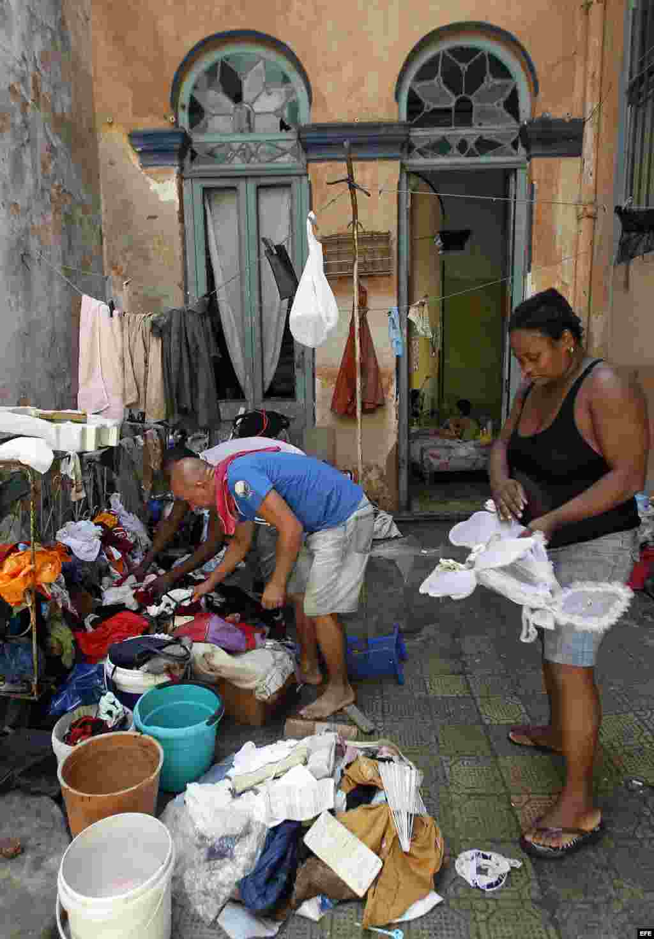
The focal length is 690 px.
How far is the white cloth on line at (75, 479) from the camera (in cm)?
390.6
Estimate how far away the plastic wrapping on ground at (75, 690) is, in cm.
354.9
